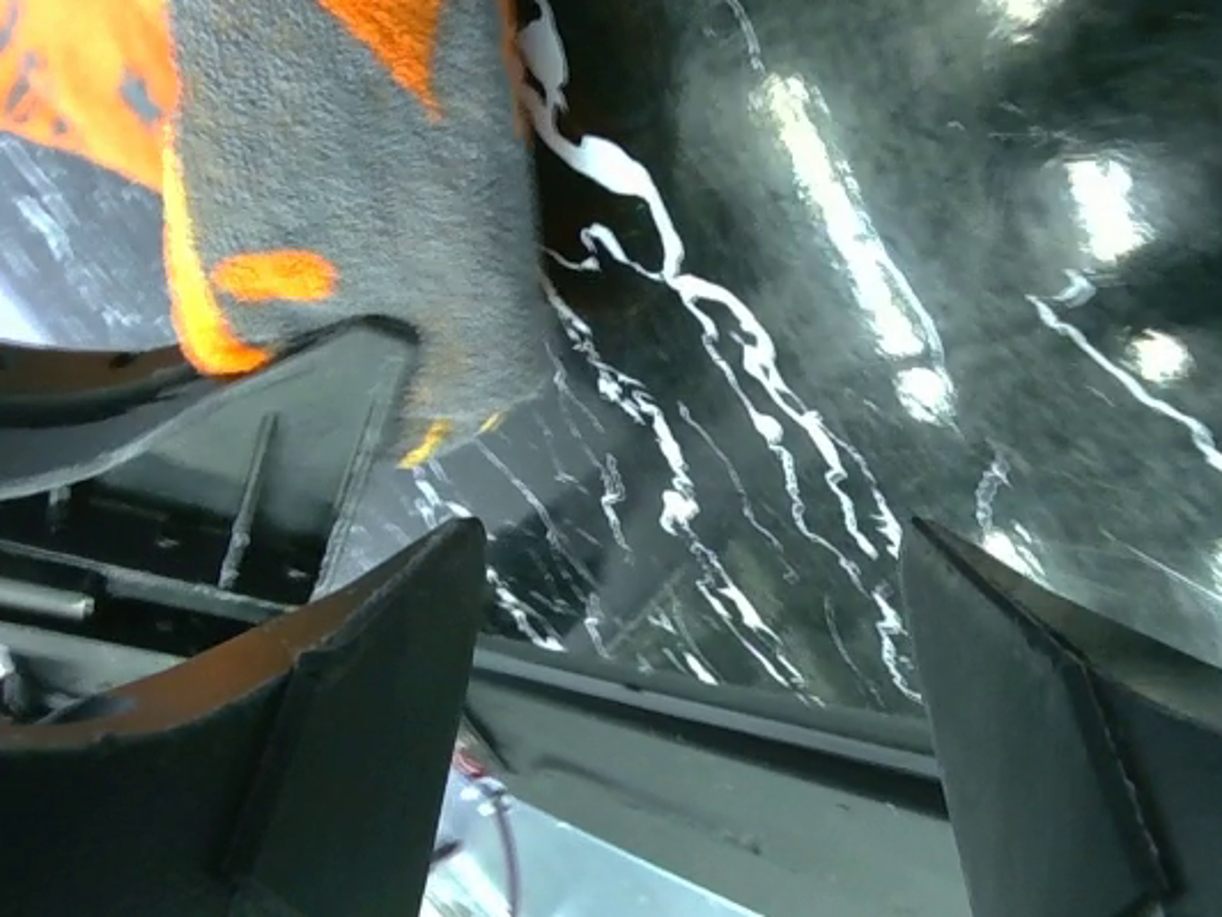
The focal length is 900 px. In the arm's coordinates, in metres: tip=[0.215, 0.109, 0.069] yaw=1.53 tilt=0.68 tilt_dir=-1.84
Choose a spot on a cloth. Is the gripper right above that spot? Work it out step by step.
Cloth: pixel (295, 67)
Where the gripper would land: (872, 355)
Error right in the image ≈ -0.085 m
Error up in the image ≈ 0.058 m
Image right, in the arm's axes = (cos(yaw), sin(yaw)) = (cos(1.53), sin(1.53)) = (0.041, 0.999)
Image up, in the arm's axes = (-sin(yaw), cos(yaw)) = (-0.999, 0.041)
Move = error right × image right + error up × image up = -0.085 × (0.041, 0.999) + 0.058 × (-0.999, 0.041) = (-0.061, -0.083) m
Target = tip + move = (0.215, 0.109) + (-0.061, -0.083) = (0.154, 0.026) m
Distance to move = √((-0.061)² + (-0.083)²) = 0.103 m
Lined up (within 0.02 m)? 0.103 ≥ 0.02, so no
